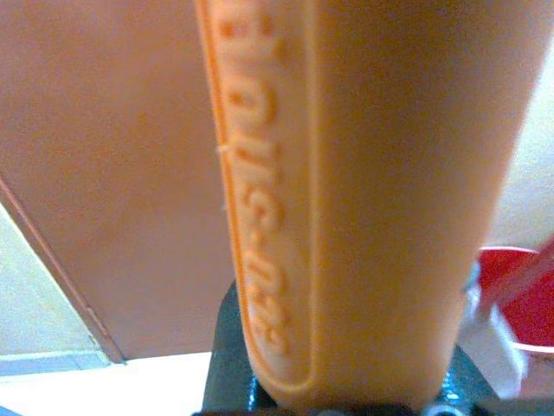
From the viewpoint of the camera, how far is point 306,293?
60 millimetres

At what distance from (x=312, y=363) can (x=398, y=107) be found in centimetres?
4.7

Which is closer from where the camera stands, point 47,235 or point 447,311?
point 447,311

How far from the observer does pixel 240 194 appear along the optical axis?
0.200 feet

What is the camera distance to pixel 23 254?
32.95 inches

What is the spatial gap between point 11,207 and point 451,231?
3.111ft

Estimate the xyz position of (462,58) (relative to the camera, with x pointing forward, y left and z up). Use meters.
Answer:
(0.043, -0.022, 0.018)

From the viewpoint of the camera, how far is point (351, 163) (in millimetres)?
50

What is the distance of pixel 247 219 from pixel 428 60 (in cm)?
3.7

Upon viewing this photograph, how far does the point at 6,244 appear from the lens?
824 mm

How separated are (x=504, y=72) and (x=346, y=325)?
44mm

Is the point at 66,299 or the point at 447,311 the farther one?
the point at 66,299

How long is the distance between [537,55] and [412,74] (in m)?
0.016

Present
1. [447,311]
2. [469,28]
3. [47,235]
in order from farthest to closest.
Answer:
1. [47,235]
2. [447,311]
3. [469,28]

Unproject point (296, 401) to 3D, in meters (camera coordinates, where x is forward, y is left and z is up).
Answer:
(0.069, -0.003, -0.038)

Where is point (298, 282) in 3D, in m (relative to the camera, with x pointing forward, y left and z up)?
(0.060, -0.003, -0.013)

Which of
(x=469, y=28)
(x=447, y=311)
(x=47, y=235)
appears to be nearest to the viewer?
(x=469, y=28)

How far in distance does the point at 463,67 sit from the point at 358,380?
0.054 m

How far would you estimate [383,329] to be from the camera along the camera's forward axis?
0.196 feet

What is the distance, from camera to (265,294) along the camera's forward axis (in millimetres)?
65

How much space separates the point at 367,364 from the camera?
6.3 centimetres

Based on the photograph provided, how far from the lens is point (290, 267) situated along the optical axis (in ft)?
0.197

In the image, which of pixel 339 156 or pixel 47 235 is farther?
pixel 47 235
